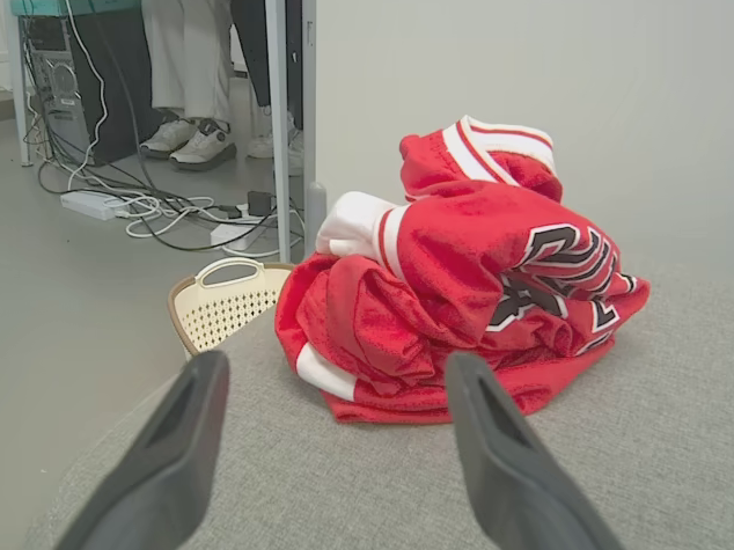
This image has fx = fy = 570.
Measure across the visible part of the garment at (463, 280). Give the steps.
Physical span ~ 15.5 cm
Endpoints: (325, 398), (559, 200)
Apparent span = sqrt((559 - 325)**2 + (398 - 200)**2) = 307 px
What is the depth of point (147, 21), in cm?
183.5
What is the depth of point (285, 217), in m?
1.220
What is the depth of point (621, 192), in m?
0.769
